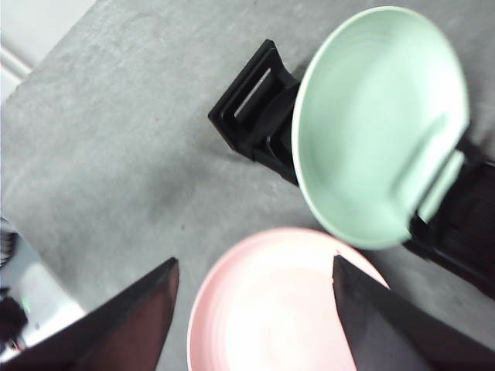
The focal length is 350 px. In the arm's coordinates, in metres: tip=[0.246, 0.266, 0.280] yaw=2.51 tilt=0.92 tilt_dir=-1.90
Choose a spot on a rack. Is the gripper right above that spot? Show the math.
Rack: pixel (252, 111)
Spot straight below the gripper: (349, 334)
Gap right in the image: about -0.079 m
Gap up in the image: about 0.246 m
Image right, in the arm's axes = (cos(yaw), sin(yaw)) = (cos(2.51), sin(2.51)) = (-0.807, 0.590)
Image up, in the arm's axes = (-sin(yaw), cos(yaw)) = (-0.590, -0.807)
Move = gap right * image right + gap up * image up = -0.079 * (-0.807, 0.590) + 0.246 * (-0.590, -0.807) = (-0.081, -0.245) m
New position = tip + move = (0.246, 0.266) + (-0.081, -0.245) = (0.165, 0.021) m
Distance to move = sqrt((-0.081)^2 + (-0.245)^2) = 0.258 m
Lined up (within 0.02 m)? 0.258 >= 0.02, so no
